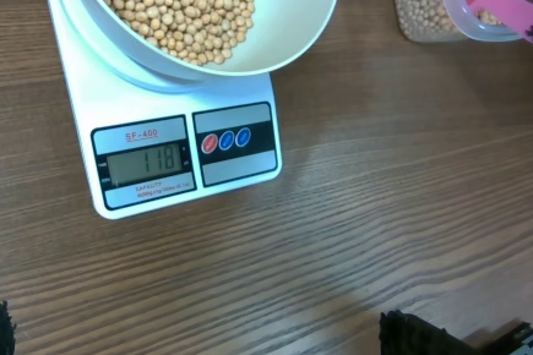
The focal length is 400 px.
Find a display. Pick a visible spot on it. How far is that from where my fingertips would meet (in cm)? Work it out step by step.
Where the fingertips would meet: pixel (203, 330), depth: about 9.5 cm
Display: pixel (145, 164), depth: about 27.4 cm
Forward = object depth - fingertip depth = 27.4 - 9.5 = 17.9 cm
Right of the fingertips: about -4.2 cm
Down from the fingertips: about -5.1 cm
Total distance = sqrt(forward^2 + right^2 + down^2) = sqrt(17.9^2 + (-4.2)^2 + (-5.1)^2) = 19.1 cm
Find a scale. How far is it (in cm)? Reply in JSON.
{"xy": [179, 137], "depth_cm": 28.3}
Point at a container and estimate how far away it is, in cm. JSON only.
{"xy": [435, 16], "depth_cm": 35.7}
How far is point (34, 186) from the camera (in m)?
0.26
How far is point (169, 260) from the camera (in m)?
0.30
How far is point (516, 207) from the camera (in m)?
0.48
